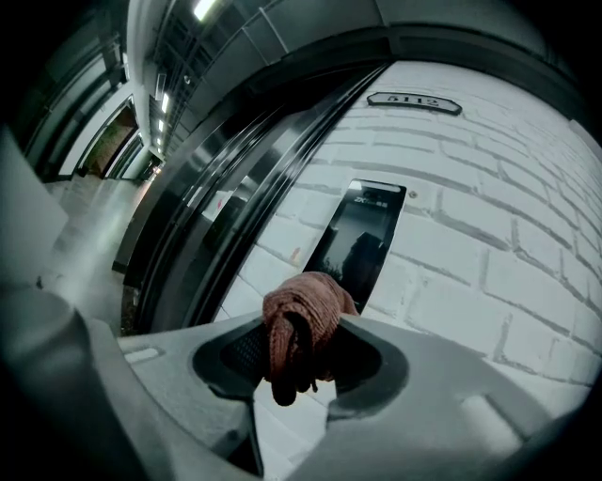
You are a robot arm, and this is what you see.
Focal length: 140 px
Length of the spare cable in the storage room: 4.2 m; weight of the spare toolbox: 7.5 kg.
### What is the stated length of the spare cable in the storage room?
4.2 m

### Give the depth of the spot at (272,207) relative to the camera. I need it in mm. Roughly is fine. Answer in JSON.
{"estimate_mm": 242}

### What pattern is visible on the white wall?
A brick pattern

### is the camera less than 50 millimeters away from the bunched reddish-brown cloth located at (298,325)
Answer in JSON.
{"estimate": false}

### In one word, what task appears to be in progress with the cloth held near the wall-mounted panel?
Wiping

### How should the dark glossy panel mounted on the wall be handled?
Touch it gently to avoid scratches

